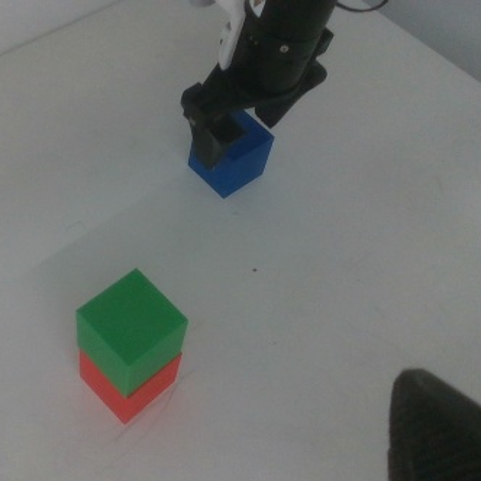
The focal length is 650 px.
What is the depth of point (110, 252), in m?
0.56
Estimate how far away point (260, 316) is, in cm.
53.3
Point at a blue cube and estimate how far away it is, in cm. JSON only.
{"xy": [242, 164], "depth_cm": 57.9}
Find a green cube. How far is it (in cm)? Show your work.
Pixel: (131, 320)
Edge pixels: (94, 362), (165, 297)
Size in the image = sqrt((165 - 94)^2 + (362 - 297)^2) = 96 px
Actual size ≈ 6.4 cm
Depth = focal length * actual size / size in the image = 650 * 6.4 / 96 = 43.3 cm
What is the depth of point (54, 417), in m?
0.47
